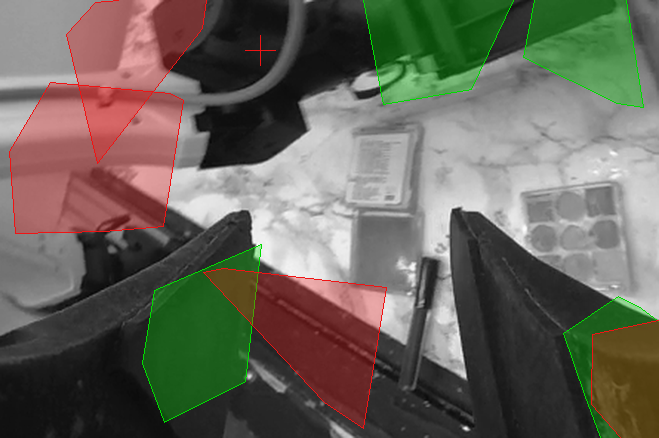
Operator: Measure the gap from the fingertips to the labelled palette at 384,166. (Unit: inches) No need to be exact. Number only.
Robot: 13
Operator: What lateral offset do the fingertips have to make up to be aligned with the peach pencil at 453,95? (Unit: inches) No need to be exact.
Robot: right: 3
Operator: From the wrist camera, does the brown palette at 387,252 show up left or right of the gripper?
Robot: right
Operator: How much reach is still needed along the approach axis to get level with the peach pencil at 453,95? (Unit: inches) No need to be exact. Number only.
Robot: 10
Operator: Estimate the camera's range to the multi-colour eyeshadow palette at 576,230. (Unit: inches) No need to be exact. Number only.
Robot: 15
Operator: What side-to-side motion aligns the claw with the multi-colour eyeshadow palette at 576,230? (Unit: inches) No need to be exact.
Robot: right: 6
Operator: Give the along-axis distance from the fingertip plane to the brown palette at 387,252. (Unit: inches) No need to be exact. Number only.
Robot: 6
